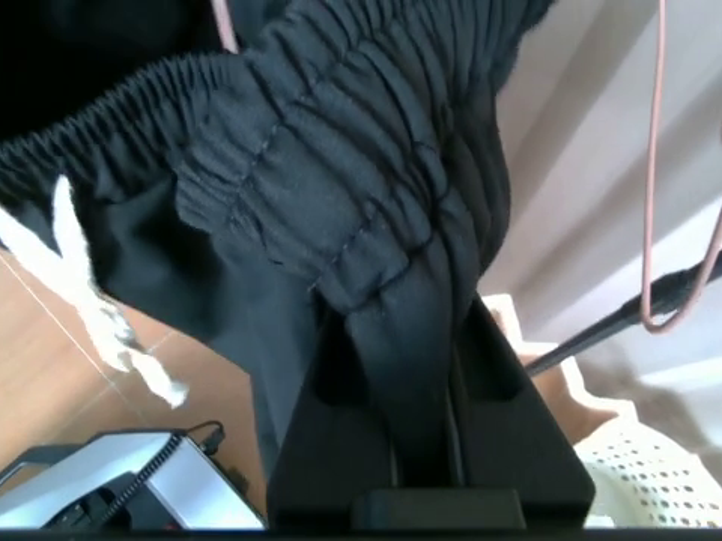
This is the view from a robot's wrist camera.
Along the depth axis, the spot at (32,388) lies beyond the spot at (710,166) by 48 centimeters.
From the viewpoint of this photo, the spot at (72,349) is 119 centimeters away.
Looking through the camera, the spot at (217,382) is about 122 centimeters away.
The vector from the spot at (644,517) to the spot at (719,474) has a length of 22 centimeters.
Looking through the camera, the spot at (644,517) is about 111 centimeters away.
The depth at the spot at (719,474) is 114 centimeters.
The Euclidean distance from the spot at (226,397) to the spot at (710,166) measures 110 centimeters.
